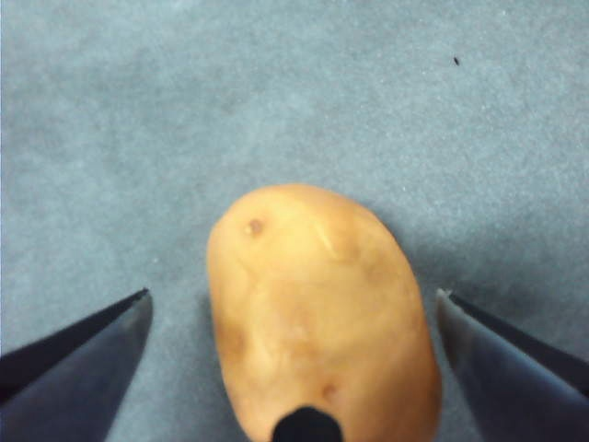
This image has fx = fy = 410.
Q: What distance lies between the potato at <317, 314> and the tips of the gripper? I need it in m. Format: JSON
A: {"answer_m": 0.025}
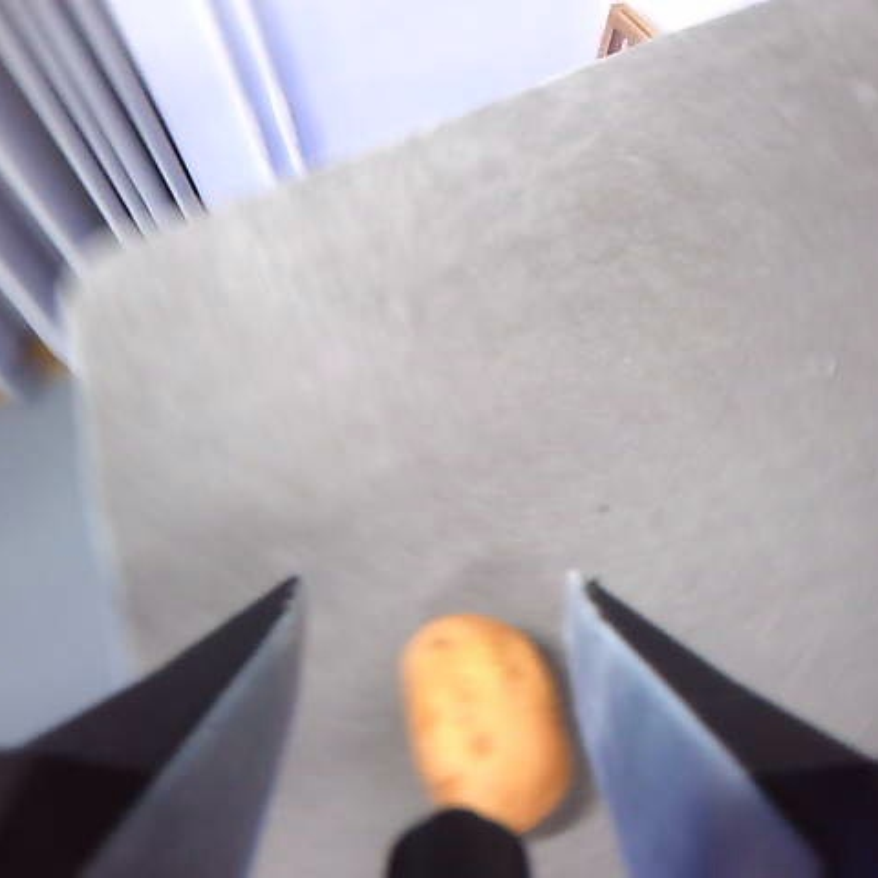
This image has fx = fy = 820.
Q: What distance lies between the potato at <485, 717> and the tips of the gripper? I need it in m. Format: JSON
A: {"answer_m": 0.223}
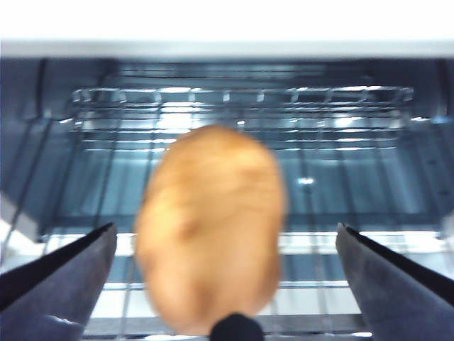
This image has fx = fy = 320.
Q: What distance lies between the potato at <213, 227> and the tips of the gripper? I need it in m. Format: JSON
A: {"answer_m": 0.008}
